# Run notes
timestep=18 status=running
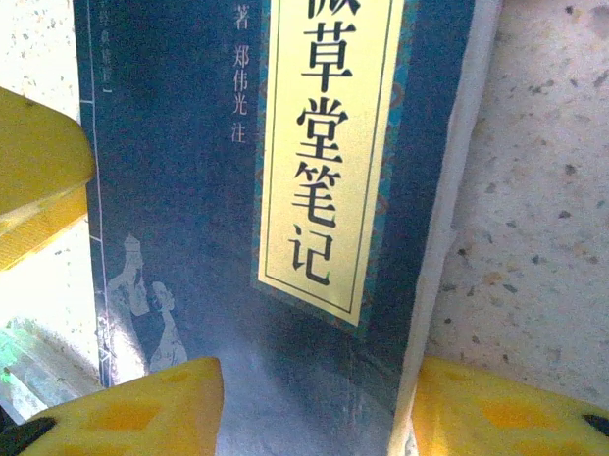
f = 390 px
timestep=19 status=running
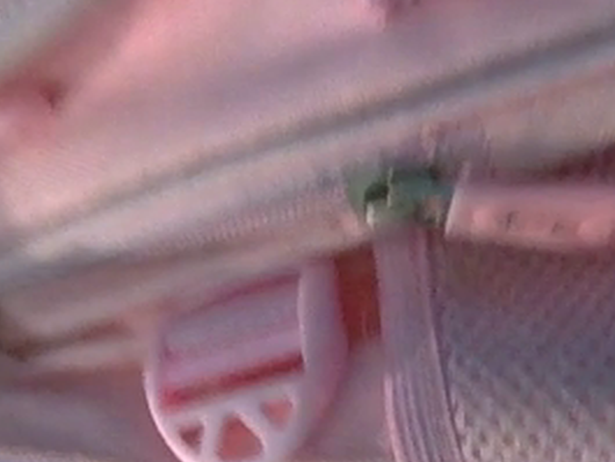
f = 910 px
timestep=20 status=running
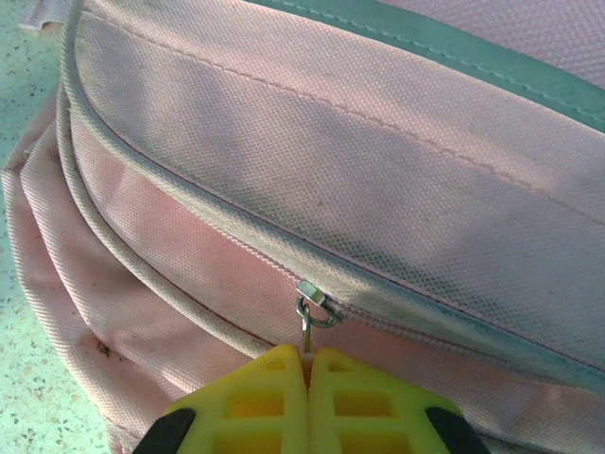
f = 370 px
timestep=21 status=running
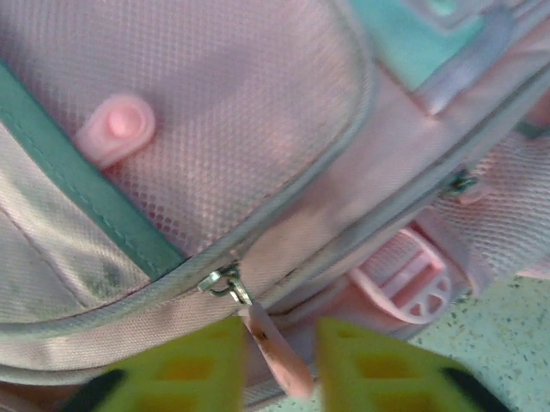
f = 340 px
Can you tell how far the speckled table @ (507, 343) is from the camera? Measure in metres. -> 0.188
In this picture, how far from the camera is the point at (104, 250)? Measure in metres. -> 0.082
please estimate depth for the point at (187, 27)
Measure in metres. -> 0.094
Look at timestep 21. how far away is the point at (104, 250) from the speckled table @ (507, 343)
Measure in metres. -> 0.213
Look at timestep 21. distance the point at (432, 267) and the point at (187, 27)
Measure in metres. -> 0.111
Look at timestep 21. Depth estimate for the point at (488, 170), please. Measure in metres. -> 0.130
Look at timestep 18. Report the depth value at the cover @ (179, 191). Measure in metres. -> 0.114
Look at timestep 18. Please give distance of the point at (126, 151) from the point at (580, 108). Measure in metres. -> 0.121
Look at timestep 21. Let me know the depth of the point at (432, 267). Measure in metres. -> 0.119
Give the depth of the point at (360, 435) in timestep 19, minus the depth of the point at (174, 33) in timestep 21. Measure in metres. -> 0.042
